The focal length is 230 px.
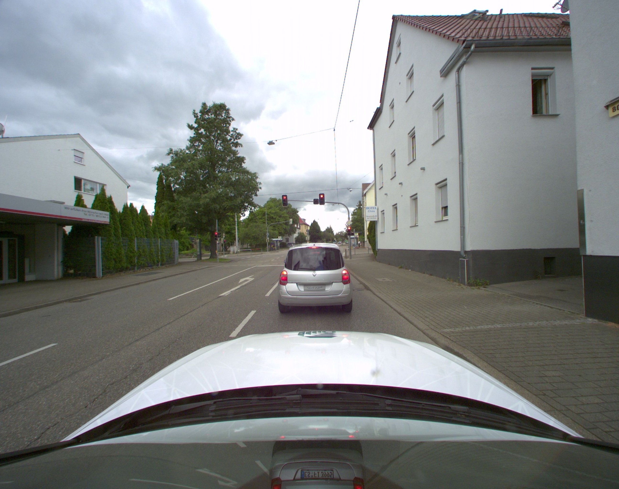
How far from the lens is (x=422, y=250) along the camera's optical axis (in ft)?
32.4

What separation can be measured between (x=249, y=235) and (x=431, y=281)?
46552 millimetres

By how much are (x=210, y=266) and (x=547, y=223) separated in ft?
65.7

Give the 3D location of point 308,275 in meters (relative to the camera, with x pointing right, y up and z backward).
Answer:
(-0.12, -0.66, -4.82)

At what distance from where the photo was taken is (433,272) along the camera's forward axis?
9.07 m

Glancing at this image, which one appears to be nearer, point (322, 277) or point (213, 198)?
point (322, 277)

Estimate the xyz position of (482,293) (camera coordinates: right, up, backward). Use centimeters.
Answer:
(431, -128, -591)

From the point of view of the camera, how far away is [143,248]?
15332 mm

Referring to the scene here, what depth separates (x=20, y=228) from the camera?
12.0 meters

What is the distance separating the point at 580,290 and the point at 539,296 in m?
1.47

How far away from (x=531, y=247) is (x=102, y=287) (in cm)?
1562

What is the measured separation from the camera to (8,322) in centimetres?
547

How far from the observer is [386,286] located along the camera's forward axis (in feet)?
25.0

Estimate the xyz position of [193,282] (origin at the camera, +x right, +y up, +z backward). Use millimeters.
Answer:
(-5458, -1761, -10493)

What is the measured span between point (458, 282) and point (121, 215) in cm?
1781

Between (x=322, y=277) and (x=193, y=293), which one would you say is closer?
(x=322, y=277)

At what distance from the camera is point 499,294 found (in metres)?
5.69

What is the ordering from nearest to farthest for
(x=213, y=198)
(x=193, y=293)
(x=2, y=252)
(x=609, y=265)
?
(x=609, y=265), (x=193, y=293), (x=2, y=252), (x=213, y=198)

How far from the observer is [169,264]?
1944 centimetres

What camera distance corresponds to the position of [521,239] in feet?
22.9

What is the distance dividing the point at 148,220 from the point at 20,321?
39.1 feet

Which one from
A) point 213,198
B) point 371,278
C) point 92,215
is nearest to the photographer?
point 371,278

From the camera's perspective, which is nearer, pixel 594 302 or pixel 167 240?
pixel 594 302
